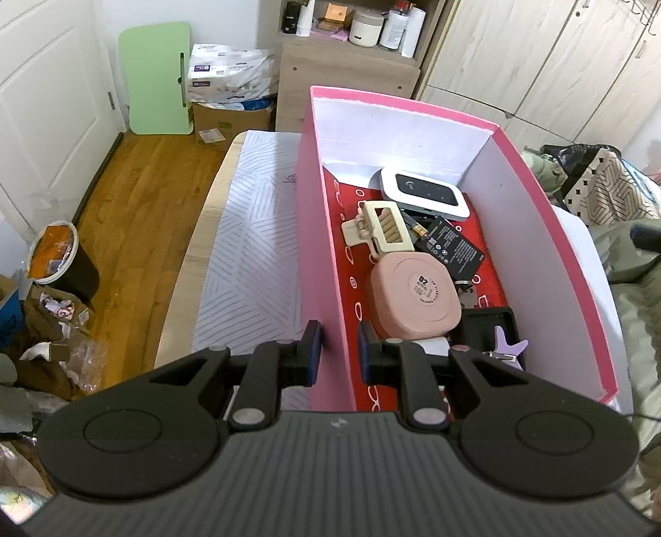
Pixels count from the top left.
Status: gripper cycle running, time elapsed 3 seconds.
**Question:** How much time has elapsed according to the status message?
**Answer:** 3 seconds

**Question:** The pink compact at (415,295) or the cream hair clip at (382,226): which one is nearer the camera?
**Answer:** Checking the pink compact at (415,295) against the cream hair clip at (382,226), the one with less depth is the pink compact.

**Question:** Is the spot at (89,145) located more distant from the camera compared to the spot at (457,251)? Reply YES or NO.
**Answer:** YES

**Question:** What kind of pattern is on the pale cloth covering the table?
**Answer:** Geometric grey lines

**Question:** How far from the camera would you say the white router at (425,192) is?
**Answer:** Relative to the camera, the white router at (425,192) sits at a depth of 0.308 m.

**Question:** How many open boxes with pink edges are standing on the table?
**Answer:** There is one such box.

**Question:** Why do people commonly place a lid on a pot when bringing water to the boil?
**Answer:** A lid traps heat, so the water boils sooner and less energy is used.

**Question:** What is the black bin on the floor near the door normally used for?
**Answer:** It is normally used for holding rubbish until it is thrown away.

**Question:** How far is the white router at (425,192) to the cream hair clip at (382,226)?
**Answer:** A straight line from the white router at (425,192) to the cream hair clip at (382,226) would be 0.074 m long.

